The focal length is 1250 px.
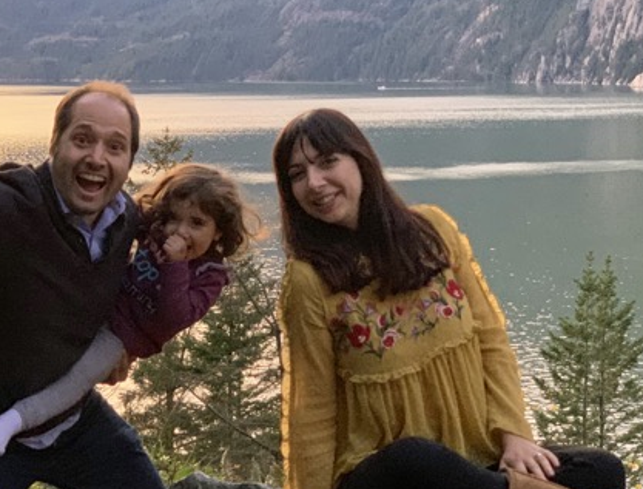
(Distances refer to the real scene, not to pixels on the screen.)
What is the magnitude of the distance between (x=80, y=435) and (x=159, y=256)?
55cm

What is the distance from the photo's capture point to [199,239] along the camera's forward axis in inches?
139

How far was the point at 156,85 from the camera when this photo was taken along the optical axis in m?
61.2

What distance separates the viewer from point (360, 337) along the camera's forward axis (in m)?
3.41

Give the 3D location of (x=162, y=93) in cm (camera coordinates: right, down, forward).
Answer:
(-689, -656, 5430)

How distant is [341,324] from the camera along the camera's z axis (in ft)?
11.2

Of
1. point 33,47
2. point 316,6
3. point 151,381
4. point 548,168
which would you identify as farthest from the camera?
point 316,6

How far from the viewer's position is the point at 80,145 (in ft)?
11.0

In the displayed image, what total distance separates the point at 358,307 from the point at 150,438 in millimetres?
16767

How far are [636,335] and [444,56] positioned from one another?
4596 cm

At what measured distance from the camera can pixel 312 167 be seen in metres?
3.47

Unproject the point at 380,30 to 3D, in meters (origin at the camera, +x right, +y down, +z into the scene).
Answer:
(3.01, -11.07, 65.39)

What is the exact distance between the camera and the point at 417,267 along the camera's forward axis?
3.49 metres

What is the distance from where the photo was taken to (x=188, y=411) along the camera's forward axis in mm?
21251

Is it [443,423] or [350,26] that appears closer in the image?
[443,423]

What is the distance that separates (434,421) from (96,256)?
40.8 inches

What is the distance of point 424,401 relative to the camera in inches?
137

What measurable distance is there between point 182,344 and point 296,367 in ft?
60.5

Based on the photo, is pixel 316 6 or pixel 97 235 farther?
pixel 316 6

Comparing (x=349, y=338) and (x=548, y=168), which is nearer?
(x=349, y=338)

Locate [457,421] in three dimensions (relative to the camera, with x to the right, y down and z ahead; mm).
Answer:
(374, 489, 3466)

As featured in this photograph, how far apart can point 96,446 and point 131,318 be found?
0.38m

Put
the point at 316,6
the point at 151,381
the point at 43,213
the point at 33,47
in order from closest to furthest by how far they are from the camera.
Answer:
1. the point at 43,213
2. the point at 151,381
3. the point at 33,47
4. the point at 316,6
